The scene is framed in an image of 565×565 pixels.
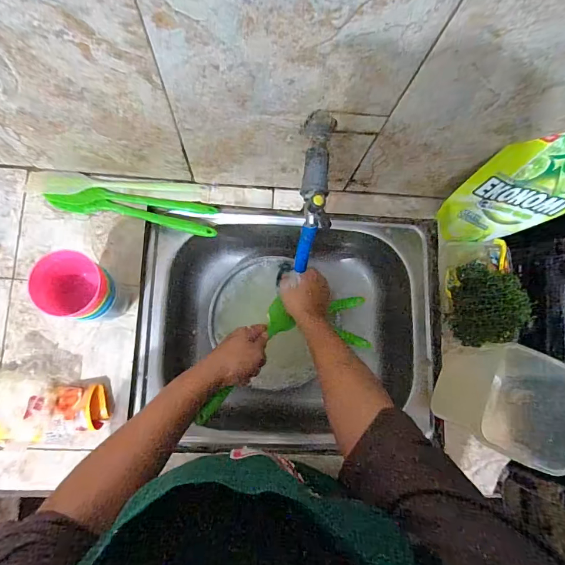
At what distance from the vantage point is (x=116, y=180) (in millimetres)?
591

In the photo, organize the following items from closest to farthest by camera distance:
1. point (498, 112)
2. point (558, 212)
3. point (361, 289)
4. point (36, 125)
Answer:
point (498, 112), point (36, 125), point (558, 212), point (361, 289)

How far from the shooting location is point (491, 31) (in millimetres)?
317

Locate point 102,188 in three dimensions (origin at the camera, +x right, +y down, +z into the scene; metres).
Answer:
(-0.291, -0.151, 0.587)

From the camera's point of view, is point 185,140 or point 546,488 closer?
point 185,140

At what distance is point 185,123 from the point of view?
448mm

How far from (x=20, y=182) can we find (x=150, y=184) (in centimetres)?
20.5

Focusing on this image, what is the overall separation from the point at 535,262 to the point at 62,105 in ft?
2.663

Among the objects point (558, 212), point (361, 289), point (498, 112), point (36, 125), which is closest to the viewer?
point (498, 112)

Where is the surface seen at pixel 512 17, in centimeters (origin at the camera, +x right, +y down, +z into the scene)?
(18.2, -21.0, 30.4)

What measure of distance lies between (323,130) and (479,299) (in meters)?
0.338

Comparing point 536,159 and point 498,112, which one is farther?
point 536,159

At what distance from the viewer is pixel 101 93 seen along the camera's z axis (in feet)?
1.318

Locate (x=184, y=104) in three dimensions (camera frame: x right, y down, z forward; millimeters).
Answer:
(-111, -199, 416)

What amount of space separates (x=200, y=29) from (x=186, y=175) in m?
0.285

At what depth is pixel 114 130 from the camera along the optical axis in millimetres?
467

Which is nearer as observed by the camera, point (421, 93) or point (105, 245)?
point (421, 93)

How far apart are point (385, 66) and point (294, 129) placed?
5.19 inches

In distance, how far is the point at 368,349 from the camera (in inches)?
27.07

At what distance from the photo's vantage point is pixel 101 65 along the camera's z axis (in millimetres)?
362

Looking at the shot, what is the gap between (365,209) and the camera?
2.118ft

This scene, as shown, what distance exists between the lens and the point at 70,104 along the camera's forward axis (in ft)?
1.396
